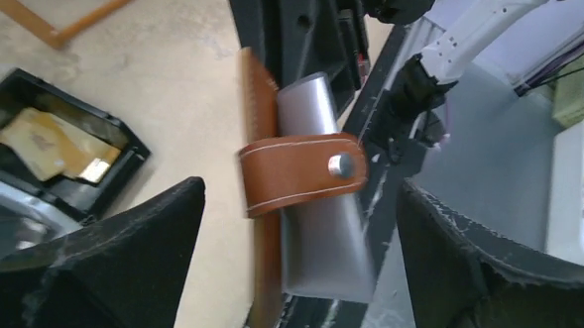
What is the current distance between the fingertips and the leather seen at (285, 168)?
0.8 inches
